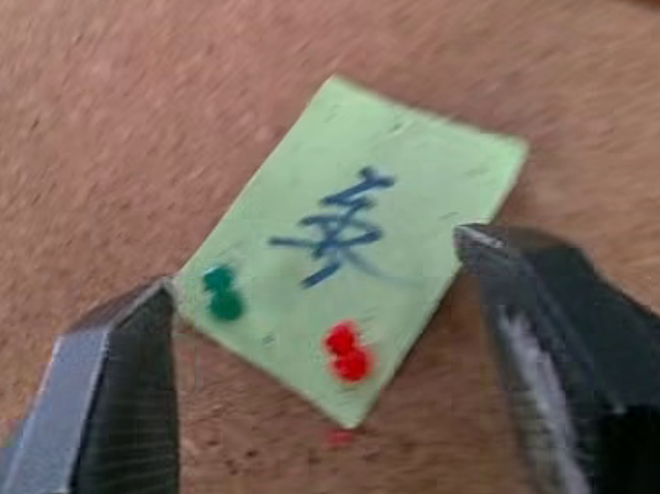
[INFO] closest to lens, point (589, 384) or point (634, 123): Point (589, 384)
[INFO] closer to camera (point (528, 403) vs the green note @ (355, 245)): Point (528, 403)
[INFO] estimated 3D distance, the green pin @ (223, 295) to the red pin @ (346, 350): 30 millimeters
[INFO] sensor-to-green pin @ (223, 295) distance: 153 millimeters
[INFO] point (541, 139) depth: 171 millimeters
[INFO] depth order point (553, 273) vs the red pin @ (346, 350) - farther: The red pin @ (346, 350)
